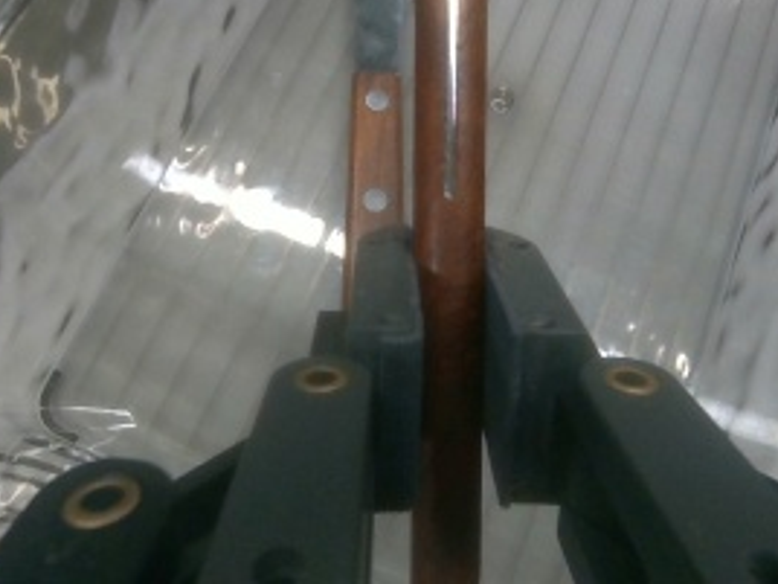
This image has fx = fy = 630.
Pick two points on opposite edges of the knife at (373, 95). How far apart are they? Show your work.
Actual span ≈ 1.3 cm
Edges: (352, 95), (401, 96)
Span in the image = √((401 − 352)² + (96 − 95)²) = 49 px
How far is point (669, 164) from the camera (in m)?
0.179
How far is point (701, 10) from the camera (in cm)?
19.4
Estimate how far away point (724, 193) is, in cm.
17.8
